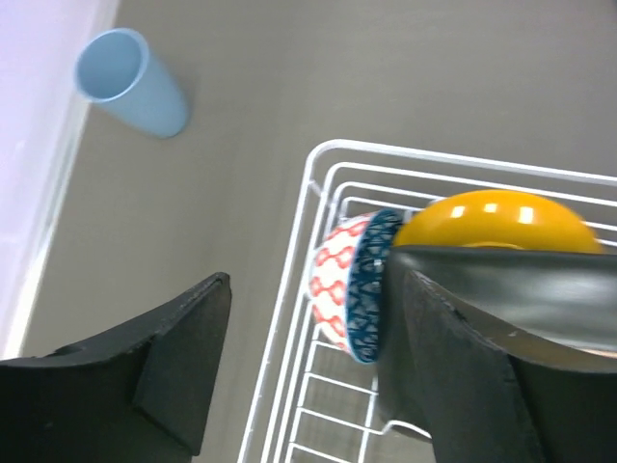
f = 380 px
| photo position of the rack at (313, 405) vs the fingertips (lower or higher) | lower |
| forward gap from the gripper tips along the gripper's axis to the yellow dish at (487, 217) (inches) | 4 |
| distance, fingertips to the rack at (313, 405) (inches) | 10 |
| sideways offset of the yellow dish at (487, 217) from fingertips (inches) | 5 right |
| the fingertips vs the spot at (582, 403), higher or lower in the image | higher |
